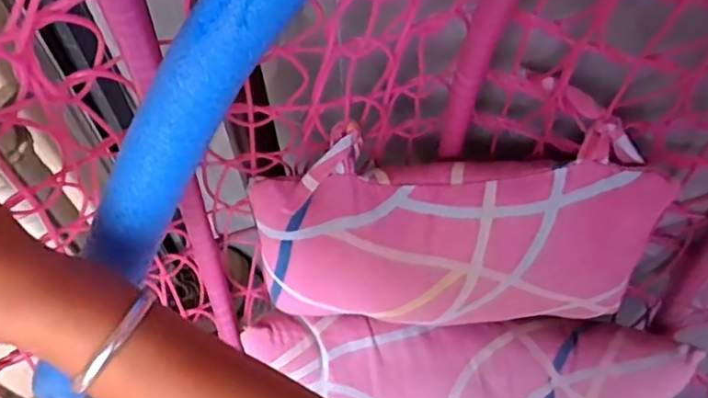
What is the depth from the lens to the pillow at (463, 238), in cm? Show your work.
Opposite edges: (248, 195), (676, 195)
Physical span parallel to the image plane ≈ 35.7 cm
Span in pixels = 676 − 248 = 428 px
Focal length ≈ 600 px
Depth = focal length × physical span / span in pixels = 600 × 35.7 / 428 = 50.0 cm
